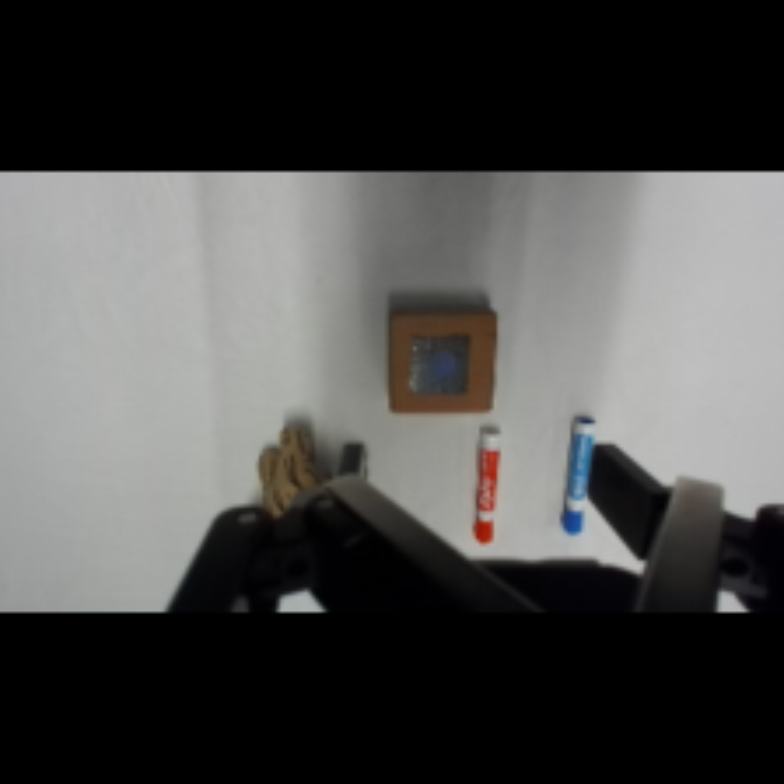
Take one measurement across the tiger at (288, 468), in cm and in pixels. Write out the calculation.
True span ~ 7.7 cm
Opposite edges: (260, 497), (315, 442)
Apparent span = sqrt((315 - 260)**2 + (497 - 442)**2) = 78 px
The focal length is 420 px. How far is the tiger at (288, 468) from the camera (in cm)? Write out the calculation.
Depth = focal length * true span / apparent span = 420 * 7.7 / 78 = 41.5 cm
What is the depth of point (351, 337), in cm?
39.0
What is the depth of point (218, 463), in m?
0.422
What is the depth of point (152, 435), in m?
0.412
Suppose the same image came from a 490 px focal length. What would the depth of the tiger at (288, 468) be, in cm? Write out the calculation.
Depth = focal length * true span / apparent span = 490 * 7.7 / 78 = 48.4 cm
